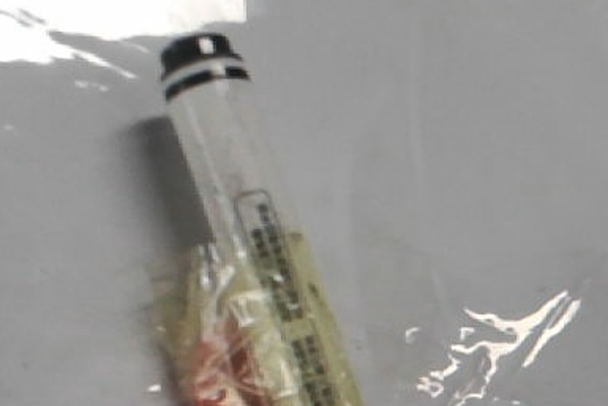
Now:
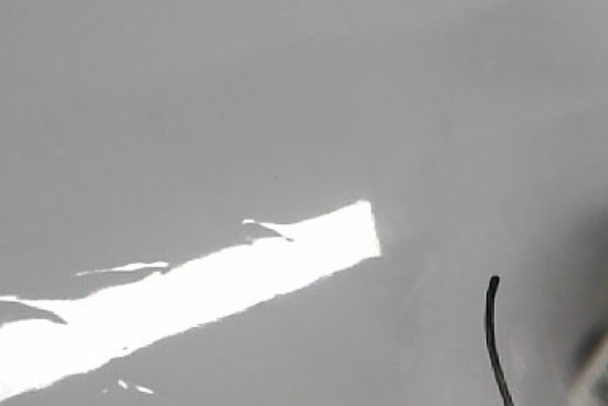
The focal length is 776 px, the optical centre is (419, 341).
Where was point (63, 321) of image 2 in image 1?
out of view
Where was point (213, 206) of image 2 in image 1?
out of view
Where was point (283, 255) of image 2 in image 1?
out of view
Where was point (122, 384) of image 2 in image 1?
out of view
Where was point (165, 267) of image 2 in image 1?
out of view
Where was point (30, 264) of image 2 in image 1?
out of view
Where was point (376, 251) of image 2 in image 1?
out of view
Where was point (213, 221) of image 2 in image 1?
out of view
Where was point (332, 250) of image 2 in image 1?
out of view
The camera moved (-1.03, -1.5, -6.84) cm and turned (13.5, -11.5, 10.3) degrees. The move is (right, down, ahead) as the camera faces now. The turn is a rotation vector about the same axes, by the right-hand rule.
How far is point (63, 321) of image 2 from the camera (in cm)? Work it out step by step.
Same point in image 1: out of view, so can't triangulate
Depth by eye ≈ 20.2 cm
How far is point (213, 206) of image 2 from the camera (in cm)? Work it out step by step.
Same point in image 1: out of view, so can't triangulate
Depth by eye ≈ 23.1 cm
